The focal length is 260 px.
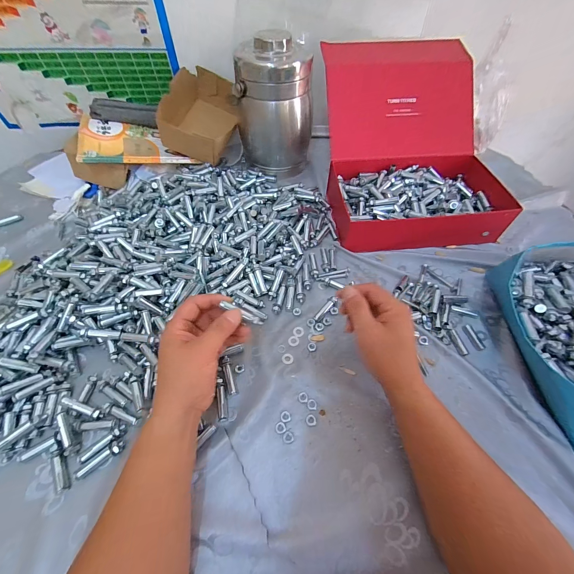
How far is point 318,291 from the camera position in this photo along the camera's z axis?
1.472 feet

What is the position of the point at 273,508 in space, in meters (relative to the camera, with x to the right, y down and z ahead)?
(-0.015, 0.239, 0.286)

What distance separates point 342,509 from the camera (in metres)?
0.289

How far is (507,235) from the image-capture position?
50.7cm

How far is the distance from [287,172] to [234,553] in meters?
0.655

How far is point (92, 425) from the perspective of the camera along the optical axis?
327 mm

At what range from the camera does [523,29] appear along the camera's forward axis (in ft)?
2.908

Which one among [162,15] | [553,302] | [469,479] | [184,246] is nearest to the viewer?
[469,479]

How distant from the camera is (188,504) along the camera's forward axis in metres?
0.265

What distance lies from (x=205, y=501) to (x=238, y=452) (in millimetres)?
56

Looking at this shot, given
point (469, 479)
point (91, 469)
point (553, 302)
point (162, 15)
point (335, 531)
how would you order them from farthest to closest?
1. point (162, 15)
2. point (553, 302)
3. point (91, 469)
4. point (335, 531)
5. point (469, 479)

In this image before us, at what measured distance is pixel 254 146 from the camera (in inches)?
23.07

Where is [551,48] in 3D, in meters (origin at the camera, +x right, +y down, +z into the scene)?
(0.841, -0.758, 0.842)

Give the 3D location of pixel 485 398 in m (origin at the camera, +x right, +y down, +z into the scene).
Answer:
(0.261, 0.146, 0.348)

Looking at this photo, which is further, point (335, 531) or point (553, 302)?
point (553, 302)

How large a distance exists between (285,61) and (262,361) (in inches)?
20.77

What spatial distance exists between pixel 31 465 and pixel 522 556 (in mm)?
500

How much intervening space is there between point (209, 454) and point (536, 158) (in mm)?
1347

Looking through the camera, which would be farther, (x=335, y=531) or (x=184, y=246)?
(x=184, y=246)

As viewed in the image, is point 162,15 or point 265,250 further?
point 162,15

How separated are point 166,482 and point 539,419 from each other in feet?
1.424

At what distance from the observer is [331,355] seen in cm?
38.5

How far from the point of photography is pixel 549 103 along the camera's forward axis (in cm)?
88.0
